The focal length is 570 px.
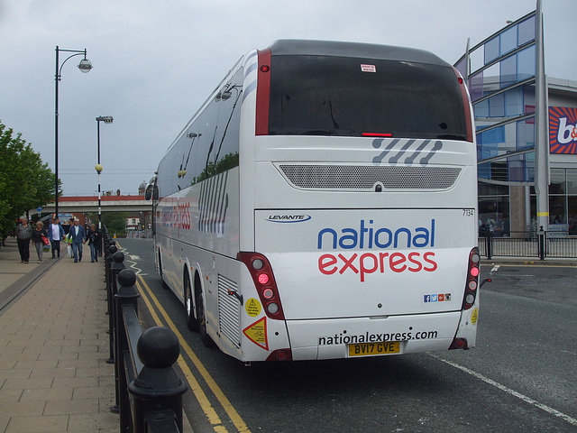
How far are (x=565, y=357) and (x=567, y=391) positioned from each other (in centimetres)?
160

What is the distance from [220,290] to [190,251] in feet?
9.27

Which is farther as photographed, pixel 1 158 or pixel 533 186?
pixel 533 186

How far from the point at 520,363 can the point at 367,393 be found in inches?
89.9

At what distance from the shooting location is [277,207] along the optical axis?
552 cm

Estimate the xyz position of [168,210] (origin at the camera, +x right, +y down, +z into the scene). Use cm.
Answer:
(-275, -13, 1309)

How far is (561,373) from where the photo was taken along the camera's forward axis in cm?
660

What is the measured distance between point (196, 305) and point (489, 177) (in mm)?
28198

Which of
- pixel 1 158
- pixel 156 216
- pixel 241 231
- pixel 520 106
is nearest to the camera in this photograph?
pixel 241 231

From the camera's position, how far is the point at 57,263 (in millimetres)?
22641

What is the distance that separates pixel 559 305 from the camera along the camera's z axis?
1163 centimetres

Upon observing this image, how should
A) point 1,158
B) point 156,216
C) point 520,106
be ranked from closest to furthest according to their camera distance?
point 156,216 < point 1,158 < point 520,106

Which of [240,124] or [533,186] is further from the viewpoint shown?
[533,186]

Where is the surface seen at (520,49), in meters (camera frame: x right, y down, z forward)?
(12.00, -8.64, 29.62)

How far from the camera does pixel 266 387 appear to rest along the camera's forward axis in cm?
623

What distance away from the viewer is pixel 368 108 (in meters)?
5.87

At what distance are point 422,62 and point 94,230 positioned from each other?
69.2 feet

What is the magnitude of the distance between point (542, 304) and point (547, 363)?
5.16 metres

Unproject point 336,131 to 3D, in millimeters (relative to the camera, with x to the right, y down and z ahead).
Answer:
(479, -847, 5699)

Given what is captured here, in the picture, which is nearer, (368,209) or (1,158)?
(368,209)

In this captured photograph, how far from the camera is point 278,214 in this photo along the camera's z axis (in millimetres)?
5516

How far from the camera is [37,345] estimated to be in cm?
773

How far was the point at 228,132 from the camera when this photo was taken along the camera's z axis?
251 inches
